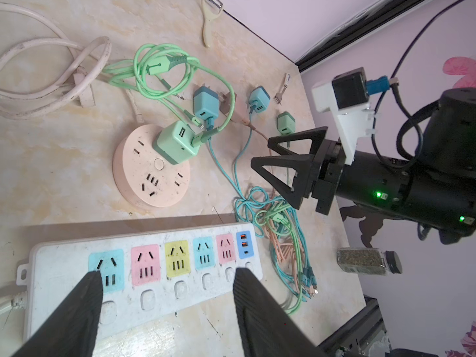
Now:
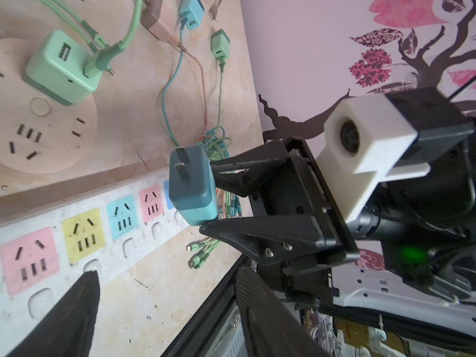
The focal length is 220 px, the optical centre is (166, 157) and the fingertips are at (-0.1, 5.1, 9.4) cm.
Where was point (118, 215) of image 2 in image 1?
[200, 250]
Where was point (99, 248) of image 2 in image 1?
[186, 273]
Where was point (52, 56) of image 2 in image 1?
[176, 135]
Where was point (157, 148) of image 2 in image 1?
[229, 205]
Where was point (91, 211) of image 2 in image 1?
[182, 241]
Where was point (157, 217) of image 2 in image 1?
[230, 262]
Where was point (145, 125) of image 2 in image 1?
[220, 185]
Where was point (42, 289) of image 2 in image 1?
[149, 289]
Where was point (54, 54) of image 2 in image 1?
[177, 133]
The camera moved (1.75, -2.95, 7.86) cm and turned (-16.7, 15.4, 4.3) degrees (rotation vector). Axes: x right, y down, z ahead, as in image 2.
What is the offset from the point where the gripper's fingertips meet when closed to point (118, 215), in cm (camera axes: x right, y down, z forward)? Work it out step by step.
Match in image 1: (200, 250)
Lens distortion: small, but non-square pixels can throw off triangulation
Estimated depth ≈ 21.7 cm
Right of the camera ≈ -4.8 cm
Down from the camera ≈ 5.3 cm
Offset = (right, down, depth) - fingertips = (-4.8, 5.3, 21.7) - (-0.1, 5.1, 9.4) = (-4.7, 0.2, 12.3) cm
Would closing now pinch that exact spot? no
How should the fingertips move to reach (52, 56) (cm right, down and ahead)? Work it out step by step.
Match in image 1: (176, 135)
Lens distortion: small
With the camera's turn undone = (176, 135) rotated by (16.7, -15.4, -4.3) degrees = (110, 66)
Disparity in x = 110 - 52 = 58 px
Pixels from centre = 110 - 166 = -56 px
Depth = (focal length * move right - pixels from centre * move ahead) / disparity = (220 * 1.75 - (-56) * 7.86) / 58 = (385 - (-440.16)) / 58 = 825.16 / 58 = 14.2 cm
Right of the camera ≈ -7.4 cm
Down from the camera ≈ -6.1 cm
Offset = (right, down, depth) - fingertips = (-7.4, -6.1, 14.2) - (-0.1, 5.1, 9.4) = (-7.3, -11.2, 4.8) cm
Would closing now pinch that exact spot? no
